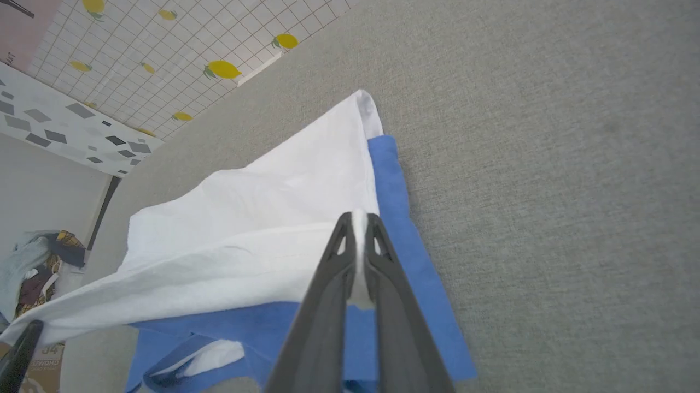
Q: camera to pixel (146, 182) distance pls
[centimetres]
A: 48
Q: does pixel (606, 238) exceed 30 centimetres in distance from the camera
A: no
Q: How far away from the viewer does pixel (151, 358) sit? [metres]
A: 0.25
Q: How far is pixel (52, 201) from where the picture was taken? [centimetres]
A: 142
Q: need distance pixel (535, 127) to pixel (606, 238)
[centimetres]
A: 7
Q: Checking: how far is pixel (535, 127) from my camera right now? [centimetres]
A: 16
